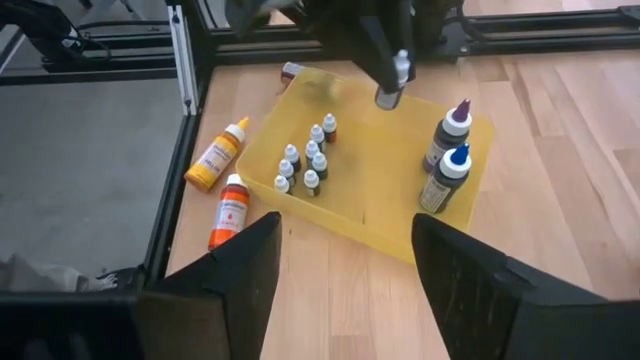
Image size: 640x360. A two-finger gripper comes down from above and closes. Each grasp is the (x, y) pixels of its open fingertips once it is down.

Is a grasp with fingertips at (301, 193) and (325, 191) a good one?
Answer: Yes

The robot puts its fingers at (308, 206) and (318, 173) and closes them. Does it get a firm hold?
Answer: No

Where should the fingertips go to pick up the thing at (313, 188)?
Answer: [[293, 193], [333, 186]]

